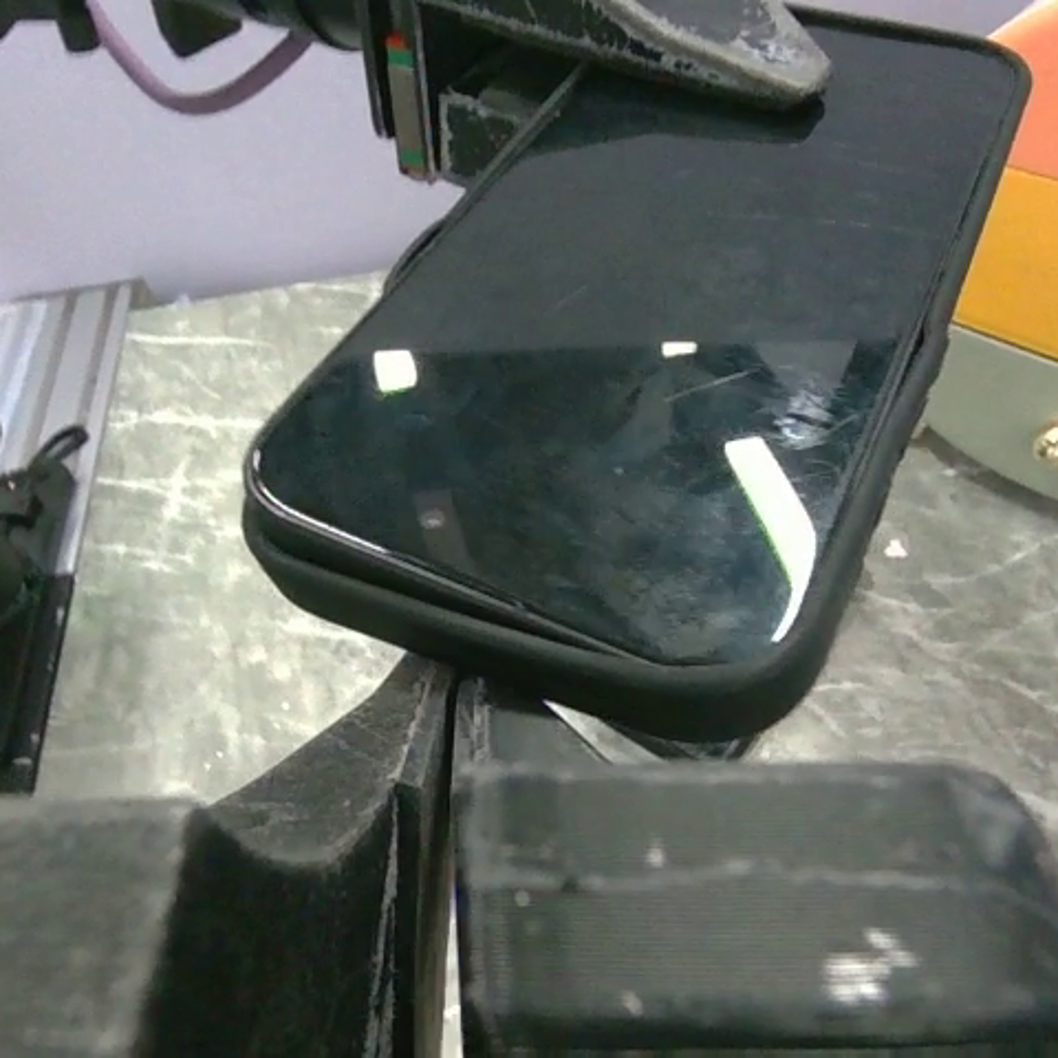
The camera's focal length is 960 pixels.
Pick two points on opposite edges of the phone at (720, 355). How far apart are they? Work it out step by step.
True size ~ 7.3 cm
Opposite edges: (428, 242), (911, 429)
Apparent size = sqrt((911 - 428)**2 + (429 - 242)**2) = 518 px
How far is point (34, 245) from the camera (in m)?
0.678
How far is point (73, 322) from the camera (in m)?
0.685
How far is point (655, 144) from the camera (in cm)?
15.7
